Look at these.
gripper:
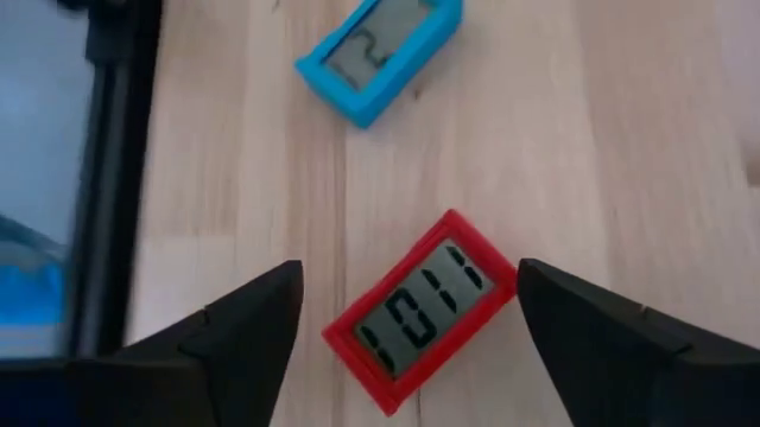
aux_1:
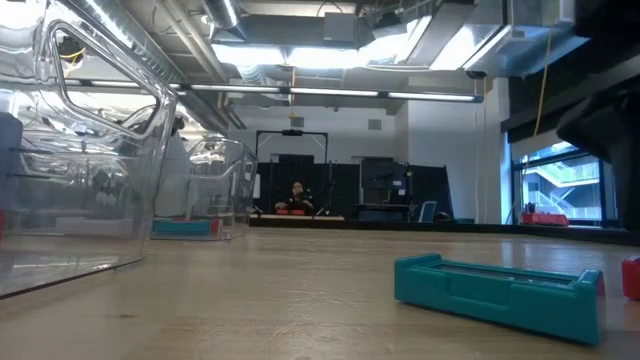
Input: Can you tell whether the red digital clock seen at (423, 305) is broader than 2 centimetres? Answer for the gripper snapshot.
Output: Yes
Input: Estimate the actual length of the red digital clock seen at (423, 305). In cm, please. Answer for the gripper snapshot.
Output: 6.2 centimetres
